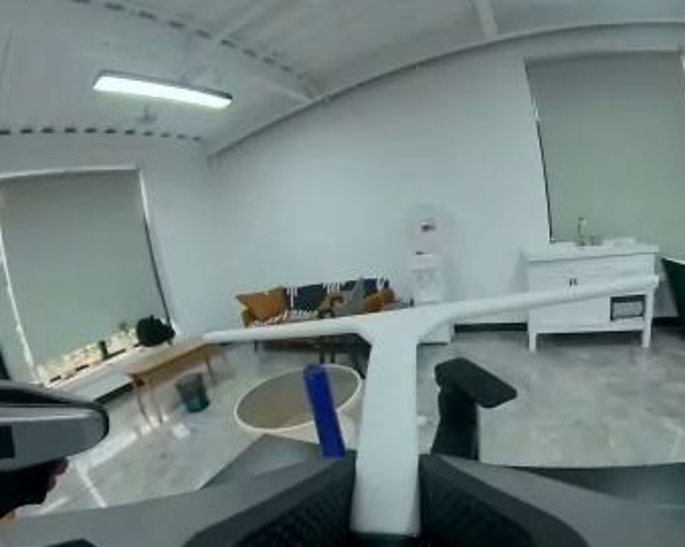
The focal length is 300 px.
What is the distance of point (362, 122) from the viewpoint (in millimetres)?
2951

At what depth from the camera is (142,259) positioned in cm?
337.5

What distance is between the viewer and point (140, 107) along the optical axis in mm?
2695

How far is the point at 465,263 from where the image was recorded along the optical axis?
266.5cm

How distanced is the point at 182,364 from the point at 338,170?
7.782 ft

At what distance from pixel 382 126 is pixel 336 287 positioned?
174.9cm

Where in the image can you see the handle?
(386,428)

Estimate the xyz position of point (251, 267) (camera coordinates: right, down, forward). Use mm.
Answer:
(-1204, -89, 4055)

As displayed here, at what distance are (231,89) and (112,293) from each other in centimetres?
245.9

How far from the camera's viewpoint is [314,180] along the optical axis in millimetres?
3353

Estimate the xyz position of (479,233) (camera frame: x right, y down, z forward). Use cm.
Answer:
(121.8, -38.3, 255.4)

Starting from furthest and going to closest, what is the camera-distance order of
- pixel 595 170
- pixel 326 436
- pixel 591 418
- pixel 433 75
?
pixel 433 75
pixel 595 170
pixel 591 418
pixel 326 436

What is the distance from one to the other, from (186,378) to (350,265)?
6.295 ft

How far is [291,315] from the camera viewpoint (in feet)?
11.07

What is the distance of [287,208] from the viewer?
3.59m

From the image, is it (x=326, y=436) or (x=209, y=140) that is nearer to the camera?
(x=326, y=436)

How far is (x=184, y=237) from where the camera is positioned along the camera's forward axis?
3.75 metres

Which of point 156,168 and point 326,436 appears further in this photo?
point 156,168
